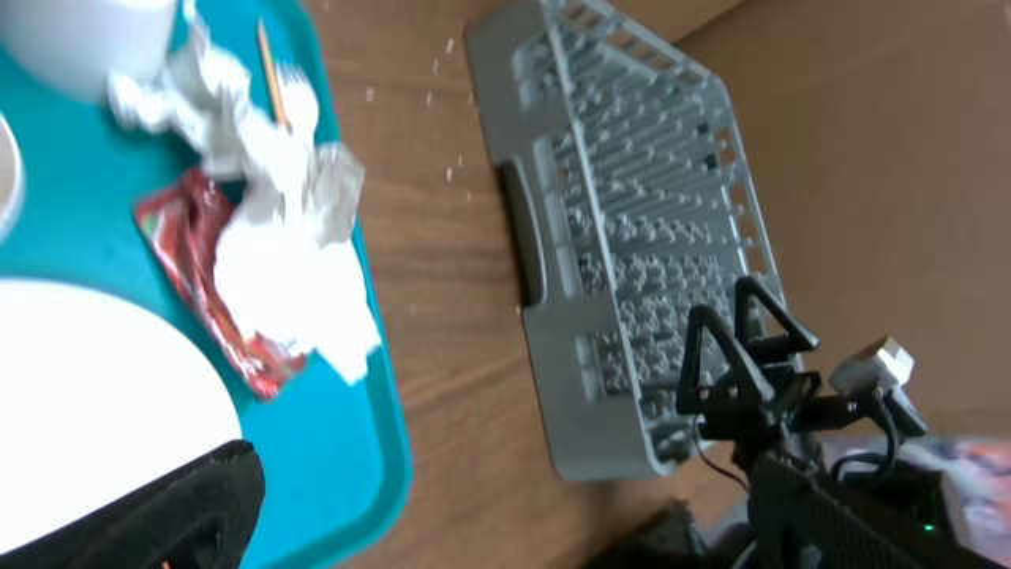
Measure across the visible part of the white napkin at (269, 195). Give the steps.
Real size ≈ 21.6 cm
Endpoints: (183, 46), (365, 359)
Apparent size = √((365 - 183)² + (359 - 46)²) = 362 px
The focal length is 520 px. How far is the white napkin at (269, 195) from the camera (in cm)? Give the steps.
Distance from the camera = focal length × real size / apparent size = 520 × 21.6 / 362 = 31.0 cm
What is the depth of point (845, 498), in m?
0.07
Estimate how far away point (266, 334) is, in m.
0.30
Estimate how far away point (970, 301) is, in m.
0.75
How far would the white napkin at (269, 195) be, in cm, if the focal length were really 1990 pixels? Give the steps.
Distance from the camera = focal length × real size / apparent size = 1990 × 21.6 / 362 = 118.7 cm
